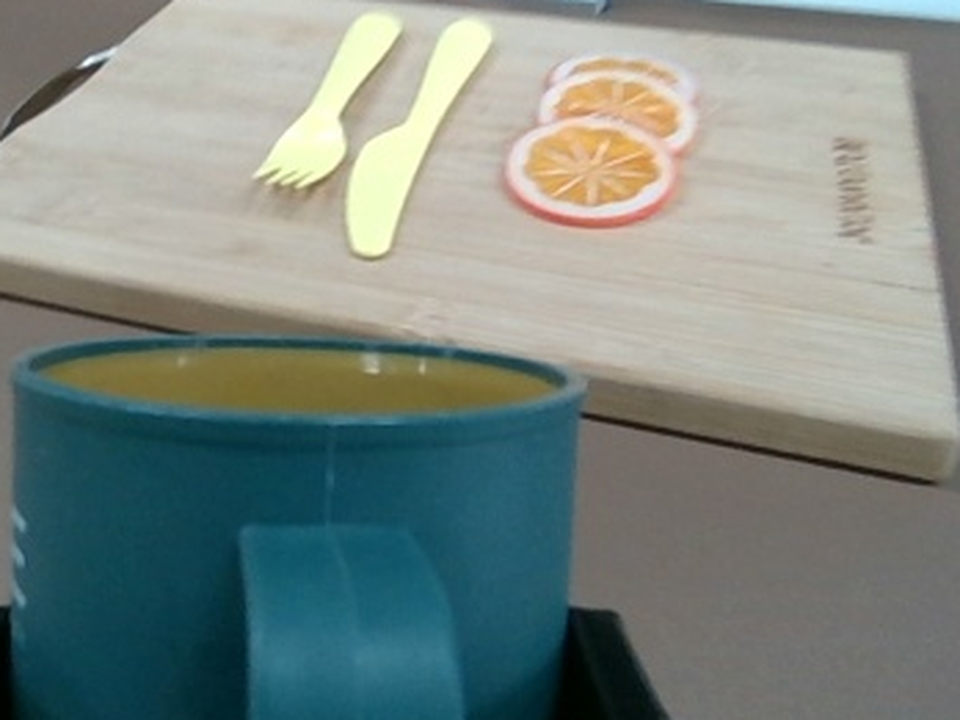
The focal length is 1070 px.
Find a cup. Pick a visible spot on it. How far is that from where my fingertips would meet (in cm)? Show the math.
Where the fingertips would meet: pixel (289, 686), depth ≈ 16.4 cm
Cup: pixel (293, 613), depth ≈ 10.3 cm
Forward = object depth - fingertip depth = 10.3 - 16.4 = -6.1 cm
Right of the fingertips ≈ 0.4 cm
Down from the fingertips ≈ -3.0 cm
Distance = sqrt(forward^2 + right^2 + down^2) = sqrt((-6.1)^2 + 0.4^2 + (-3.0)^2) = 6.8 cm
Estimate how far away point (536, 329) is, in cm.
30.6
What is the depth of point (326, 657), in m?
0.100
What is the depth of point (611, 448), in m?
0.289
